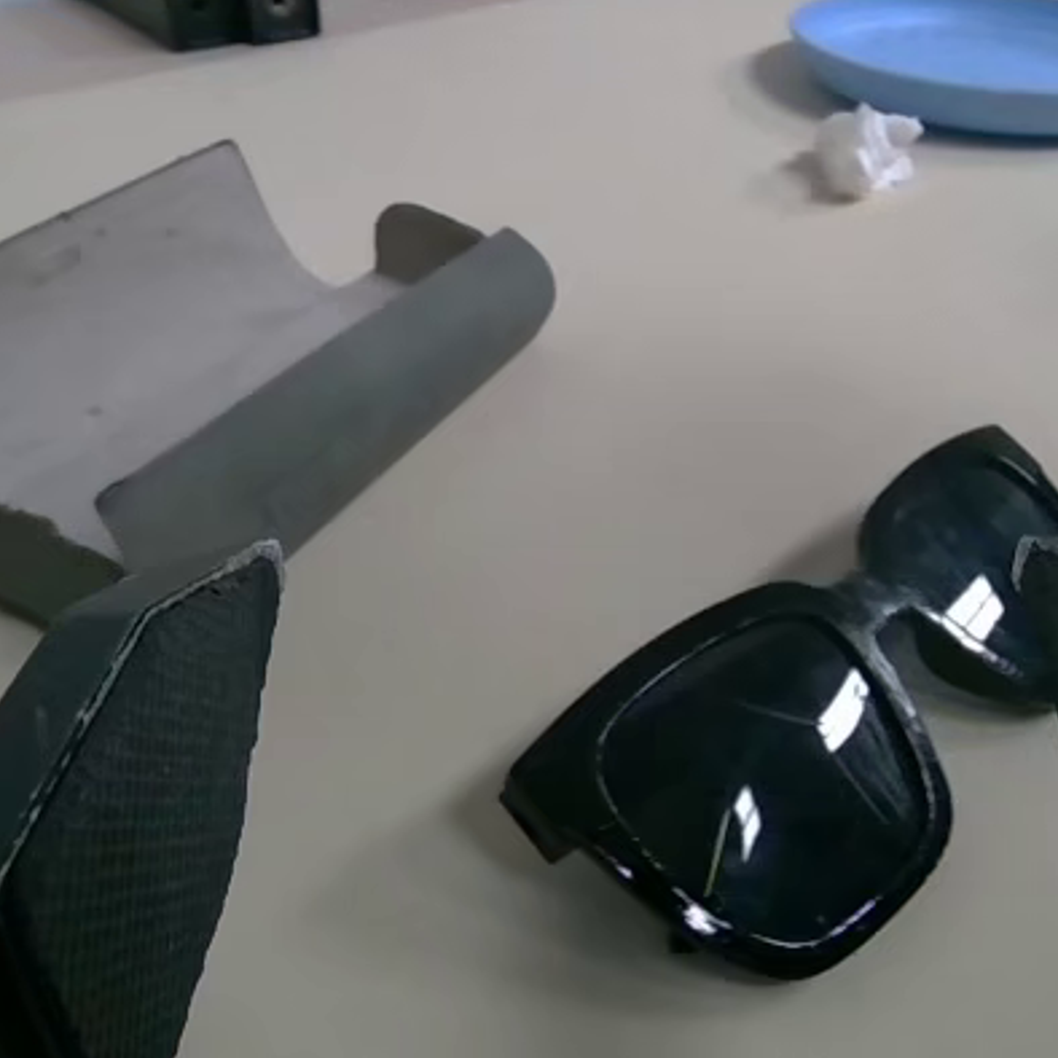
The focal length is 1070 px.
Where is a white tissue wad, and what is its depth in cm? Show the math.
Location: (860, 146)
Edge pixels: (817, 151), (906, 151)
Apparent size = 906 − 817 = 89 px
True size ≈ 3.2 cm
Depth = focal length × true size ÷ apparent size = 1070 × 3.2 ÷ 89 = 38.5 cm
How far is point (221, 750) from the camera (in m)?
0.084
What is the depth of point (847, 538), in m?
0.227
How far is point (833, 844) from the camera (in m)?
0.150
